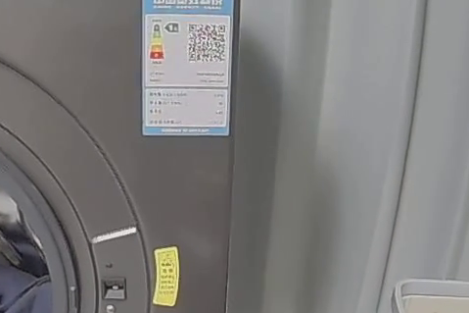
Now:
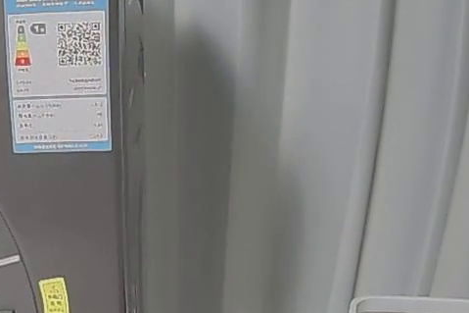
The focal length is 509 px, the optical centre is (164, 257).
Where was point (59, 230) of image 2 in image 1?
[174, 205]
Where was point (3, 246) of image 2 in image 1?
[122, 219]
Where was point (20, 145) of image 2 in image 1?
[148, 129]
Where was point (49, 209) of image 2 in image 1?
[169, 186]
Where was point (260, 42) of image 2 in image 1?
[305, 44]
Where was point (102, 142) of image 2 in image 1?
[221, 129]
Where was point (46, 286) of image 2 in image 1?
[160, 255]
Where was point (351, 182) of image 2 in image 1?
[386, 177]
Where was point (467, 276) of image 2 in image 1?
out of view
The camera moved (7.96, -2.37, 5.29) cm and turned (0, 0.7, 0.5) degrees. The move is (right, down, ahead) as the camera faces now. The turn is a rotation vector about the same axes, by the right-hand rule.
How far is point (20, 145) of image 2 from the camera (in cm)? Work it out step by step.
Match in image 1: (148, 129)
Lens distortion: too large to triangulate
Depth ≈ 33.6 cm
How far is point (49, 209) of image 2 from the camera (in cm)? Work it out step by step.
Match in image 1: (169, 186)
Lens distortion: small
Corrected for the turn = (169, 186) rotated by (0, -0.7, -0.5) degrees = (162, 186)
Parallax in x = 162 − 49 = 113 px
Pixels from centre = 162 − 164 = -2 px
Depth = (focal length × move right − pixels from centre × move ahead) / parallax = (509 × 7.96 − (-2) × 5.29) / 113 = (4051.64 − (-10.58)) / 113 = 4062.22 / 113 = 35.9 cm
